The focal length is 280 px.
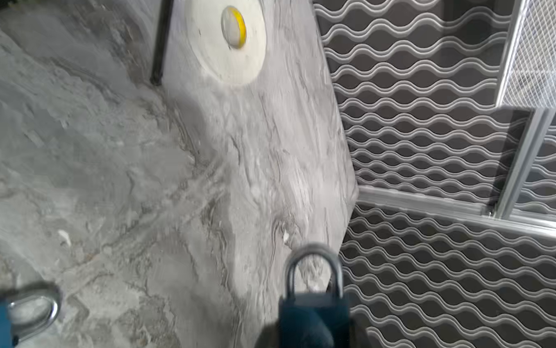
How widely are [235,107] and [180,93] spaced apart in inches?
3.12

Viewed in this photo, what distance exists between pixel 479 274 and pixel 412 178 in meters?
0.28

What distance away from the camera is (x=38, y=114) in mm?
215

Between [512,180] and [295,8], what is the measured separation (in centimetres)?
57.1

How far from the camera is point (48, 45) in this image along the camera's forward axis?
215mm

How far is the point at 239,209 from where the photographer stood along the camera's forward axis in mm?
396

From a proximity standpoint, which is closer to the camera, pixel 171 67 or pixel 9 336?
pixel 9 336

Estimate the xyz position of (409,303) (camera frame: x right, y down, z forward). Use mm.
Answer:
(335, 308, 648)

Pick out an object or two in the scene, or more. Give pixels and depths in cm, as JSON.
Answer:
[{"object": "counter", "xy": [99, 165], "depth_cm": 24.9}, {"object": "blue padlock", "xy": [312, 314], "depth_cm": 8.6}]

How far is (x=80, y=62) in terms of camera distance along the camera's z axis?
23.1cm

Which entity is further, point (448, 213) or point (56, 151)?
point (448, 213)

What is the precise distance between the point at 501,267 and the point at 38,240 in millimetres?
837

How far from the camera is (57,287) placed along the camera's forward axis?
0.771ft

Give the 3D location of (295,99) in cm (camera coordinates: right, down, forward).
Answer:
(3.4, -12.0, 47.8)

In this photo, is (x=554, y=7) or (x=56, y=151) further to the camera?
(x=554, y=7)

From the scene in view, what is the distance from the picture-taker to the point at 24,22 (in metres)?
0.20

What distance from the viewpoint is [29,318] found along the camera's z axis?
22.3cm

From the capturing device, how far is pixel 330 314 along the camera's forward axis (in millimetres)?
86
